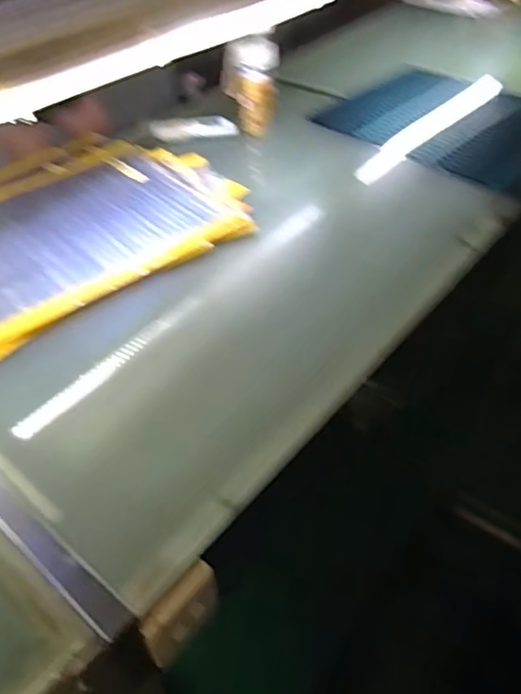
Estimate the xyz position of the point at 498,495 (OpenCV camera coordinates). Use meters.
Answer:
(0.576, 0.352, 1.485)

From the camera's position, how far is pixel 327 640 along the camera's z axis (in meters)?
0.975

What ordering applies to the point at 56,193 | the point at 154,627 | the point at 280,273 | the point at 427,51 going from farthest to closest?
the point at 427,51
the point at 280,273
the point at 56,193
the point at 154,627

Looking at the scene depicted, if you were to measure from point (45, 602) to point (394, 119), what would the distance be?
4.057 ft

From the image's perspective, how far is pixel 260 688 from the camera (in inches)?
37.22

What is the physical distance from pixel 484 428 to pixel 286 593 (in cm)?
78.6

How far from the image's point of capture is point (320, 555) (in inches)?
39.43

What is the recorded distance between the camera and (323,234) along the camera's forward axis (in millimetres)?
1362

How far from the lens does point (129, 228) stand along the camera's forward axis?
0.965 metres

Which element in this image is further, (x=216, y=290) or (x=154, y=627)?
(x=216, y=290)

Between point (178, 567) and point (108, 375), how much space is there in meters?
0.569

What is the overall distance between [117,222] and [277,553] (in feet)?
1.974

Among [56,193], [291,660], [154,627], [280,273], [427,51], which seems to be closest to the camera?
[154,627]

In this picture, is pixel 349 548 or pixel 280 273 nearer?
pixel 349 548

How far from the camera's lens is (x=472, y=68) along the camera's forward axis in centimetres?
189.5

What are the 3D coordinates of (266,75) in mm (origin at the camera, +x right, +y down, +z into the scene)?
(11, -549, 1148)

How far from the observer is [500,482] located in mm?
1489

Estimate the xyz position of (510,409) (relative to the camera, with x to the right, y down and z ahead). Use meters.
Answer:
(0.619, 0.147, 1.498)

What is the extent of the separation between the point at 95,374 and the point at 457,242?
67.2 centimetres

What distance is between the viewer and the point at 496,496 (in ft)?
4.896

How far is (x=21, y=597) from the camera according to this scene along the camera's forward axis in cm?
56.8

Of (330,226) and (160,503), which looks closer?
(160,503)

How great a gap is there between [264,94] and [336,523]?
2.697 ft
